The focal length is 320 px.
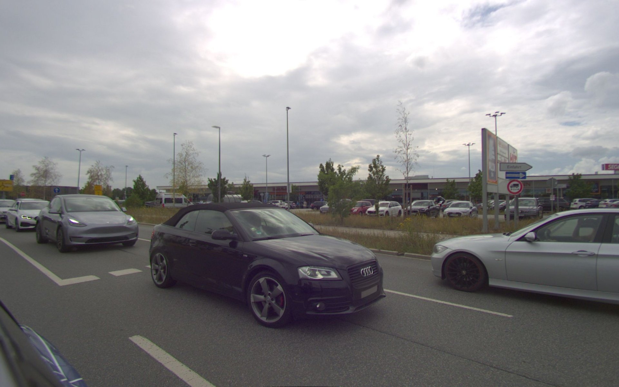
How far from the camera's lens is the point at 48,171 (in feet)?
163

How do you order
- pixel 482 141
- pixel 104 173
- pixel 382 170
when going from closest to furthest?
1. pixel 482 141
2. pixel 382 170
3. pixel 104 173

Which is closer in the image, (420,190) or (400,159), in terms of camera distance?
(400,159)

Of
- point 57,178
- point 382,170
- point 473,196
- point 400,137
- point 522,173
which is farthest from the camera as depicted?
point 57,178

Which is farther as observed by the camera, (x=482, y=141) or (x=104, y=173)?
(x=104, y=173)

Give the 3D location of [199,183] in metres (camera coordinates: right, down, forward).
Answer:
(-10.61, -0.84, 32.52)

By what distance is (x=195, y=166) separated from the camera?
3170 cm

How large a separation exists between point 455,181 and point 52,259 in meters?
70.9

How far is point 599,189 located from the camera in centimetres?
6325

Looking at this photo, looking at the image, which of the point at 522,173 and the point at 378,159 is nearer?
the point at 522,173

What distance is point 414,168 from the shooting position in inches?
699

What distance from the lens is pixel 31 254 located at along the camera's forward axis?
856 centimetres

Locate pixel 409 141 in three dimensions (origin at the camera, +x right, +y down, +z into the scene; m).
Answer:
(5.65, -2.69, 17.41)

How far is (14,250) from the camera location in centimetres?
951

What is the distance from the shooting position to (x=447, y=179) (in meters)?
67.2

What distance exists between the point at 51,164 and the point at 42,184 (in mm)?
3483

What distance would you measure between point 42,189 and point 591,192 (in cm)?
9456

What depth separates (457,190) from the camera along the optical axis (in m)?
65.9

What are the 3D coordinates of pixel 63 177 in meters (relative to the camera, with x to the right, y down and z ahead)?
(-37.76, -2.24, 50.44)

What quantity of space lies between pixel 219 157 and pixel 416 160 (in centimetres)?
1526

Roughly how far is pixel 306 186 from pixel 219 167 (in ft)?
175

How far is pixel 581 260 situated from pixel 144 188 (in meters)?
50.4

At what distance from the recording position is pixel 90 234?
8732mm
